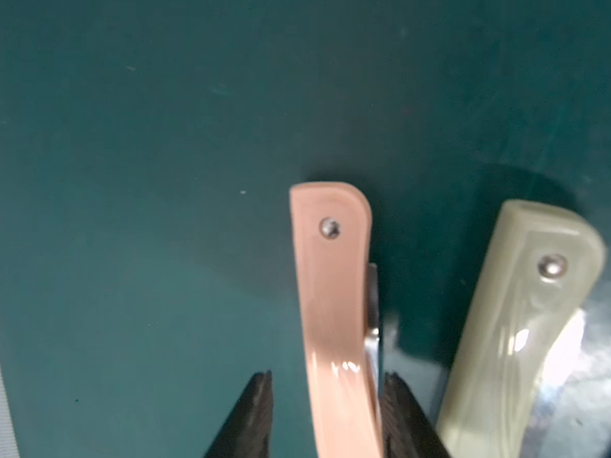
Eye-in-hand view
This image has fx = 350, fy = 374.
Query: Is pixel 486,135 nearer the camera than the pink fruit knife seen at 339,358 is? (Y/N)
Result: Y
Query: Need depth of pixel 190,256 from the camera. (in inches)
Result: 5.0
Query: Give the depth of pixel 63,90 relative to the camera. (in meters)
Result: 0.126
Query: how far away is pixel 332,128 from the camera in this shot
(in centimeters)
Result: 9.0
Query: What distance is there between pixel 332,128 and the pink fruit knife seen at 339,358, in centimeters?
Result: 6.0
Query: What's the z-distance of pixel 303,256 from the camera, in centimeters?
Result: 9.4
